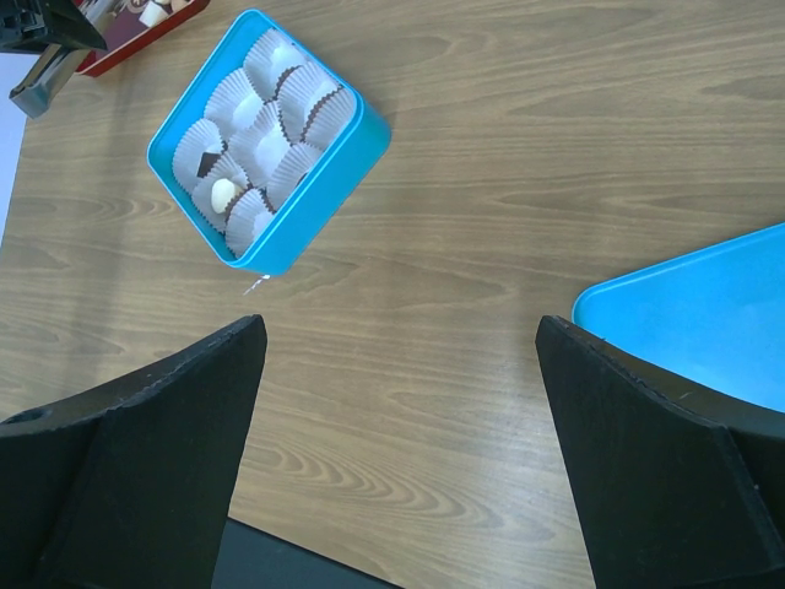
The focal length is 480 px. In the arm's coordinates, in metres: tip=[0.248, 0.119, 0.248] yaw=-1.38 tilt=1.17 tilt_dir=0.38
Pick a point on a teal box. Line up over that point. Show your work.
Teal box: pixel (325, 184)
Where the gripper would land: (522, 389)
Offset right in the picture ≈ -0.139 m
Offset up in the picture ≈ 0.167 m
Picture right, in the arm's axes = (cos(yaw), sin(yaw)) = (cos(-1.38), sin(-1.38)) = (0.190, -0.982)
Picture up, in the arm's axes = (-sin(yaw), cos(yaw)) = (0.982, 0.190)
Move = offset right * picture right + offset up * picture up = -0.139 * (0.190, -0.982) + 0.167 * (0.982, 0.190) = (0.138, 0.168) m
Target = tip + move = (0.248, 0.119) + (0.138, 0.168) = (0.386, 0.287) m
Distance to move = sqrt(0.138^2 + 0.168^2) = 0.217 m
Lined up to begin with (within 0.02 m)? 0.217 >= 0.02, so no
